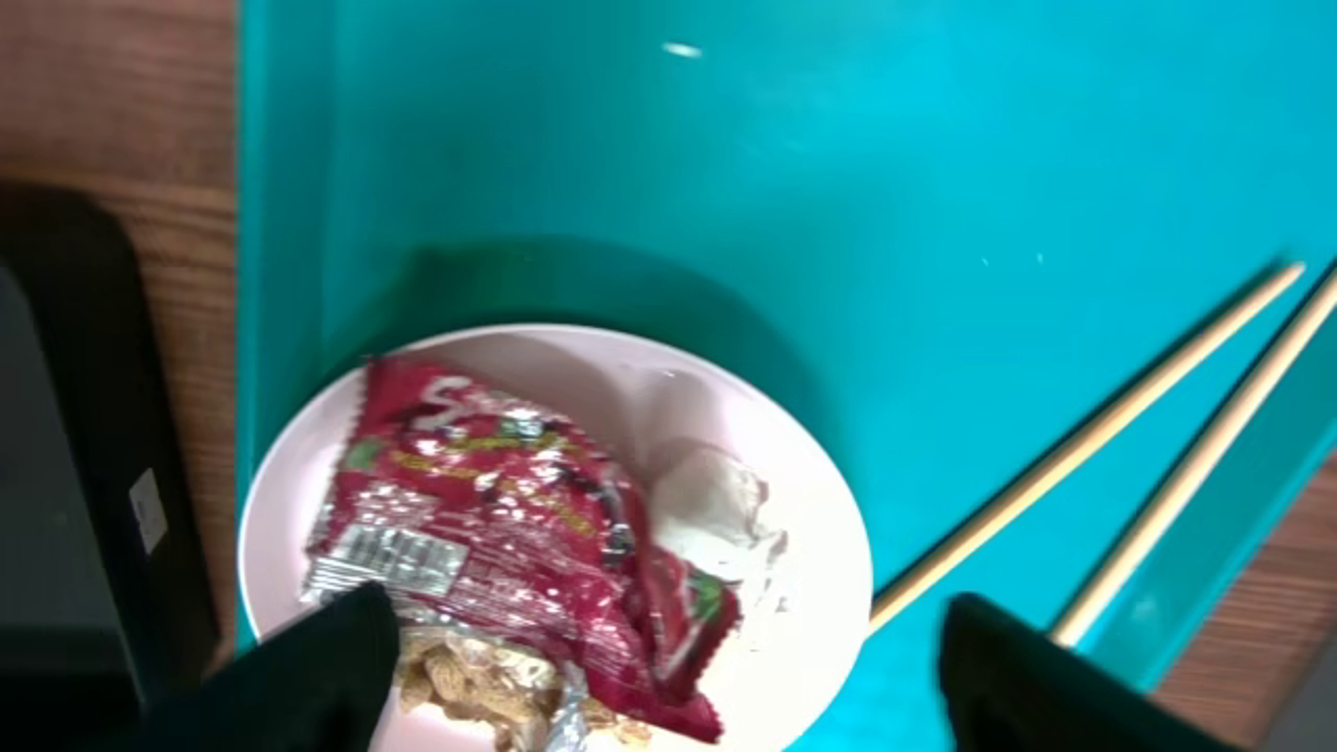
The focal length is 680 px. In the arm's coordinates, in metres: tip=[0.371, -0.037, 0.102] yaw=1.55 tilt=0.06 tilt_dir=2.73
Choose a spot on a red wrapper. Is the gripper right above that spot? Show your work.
Red wrapper: pixel (485, 512)
Spot straight below the gripper: (659, 374)
Offset right in the image: about -0.046 m
Offset up in the image: about -0.037 m
Image right, in the arm's axes = (cos(yaw), sin(yaw)) = (cos(1.55), sin(1.55)) = (0.021, 1.000)
Image up, in the arm's axes = (-sin(yaw), cos(yaw)) = (-1.000, 0.021)
Move = offset right * image right + offset up * image up = -0.046 * (0.021, 1.000) + (-0.037) * (-1.000, 0.021) = (0.036, -0.047) m
Target = tip + move = (0.371, -0.037) + (0.036, -0.047) = (0.407, -0.084) m
Length of the move = sqrt(0.036^2 + (-0.047)^2) = 0.059 m
Lined up (within 0.02 m)? 0.059 >= 0.02, so no
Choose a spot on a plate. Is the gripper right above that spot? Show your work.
Plate: pixel (652, 400)
Spot straight below the gripper: (659, 374)
Offset right in the image: about -0.002 m
Offset up in the image: about -0.009 m
Image right, in the arm's axes = (cos(yaw), sin(yaw)) = (cos(1.55), sin(1.55)) = (0.021, 1.000)
Image up, in the arm's axes = (-sin(yaw), cos(yaw)) = (-1.000, 0.021)
Move = offset right * image right + offset up * image up = -0.002 * (0.021, 1.000) + (-0.009) * (-1.000, 0.021) = (0.009, -0.002) m
Target = tip + move = (0.371, -0.037) + (0.009, -0.002) = (0.380, -0.039) m
Length of the move = sqrt(0.009^2 + (-0.002)^2) = 0.009 m
Lined up (within 0.02 m)? 0.009 < 0.02, so yes
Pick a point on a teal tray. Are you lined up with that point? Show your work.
Teal tray: pixel (922, 201)
Spot straight below the gripper: (659, 374)
Offset right in the image: about 0.068 m
Offset up in the image: about 0.042 m
Image right, in the arm's axes = (cos(yaw), sin(yaw)) = (cos(1.55), sin(1.55)) = (0.021, 1.000)
Image up, in the arm's axes = (-sin(yaw), cos(yaw)) = (-1.000, 0.021)
Move = offset right * image right + offset up * image up = 0.068 * (0.021, 1.000) + 0.042 * (-1.000, 0.021) = (-0.041, 0.069) m
Target = tip + move = (0.371, -0.037) + (-0.041, 0.069) = (0.330, 0.032) m
Length of the move = sqrt((-0.041)^2 + 0.069^2) = 0.080 m
Lined up (within 0.02 m)? 0.080 >= 0.02, so no
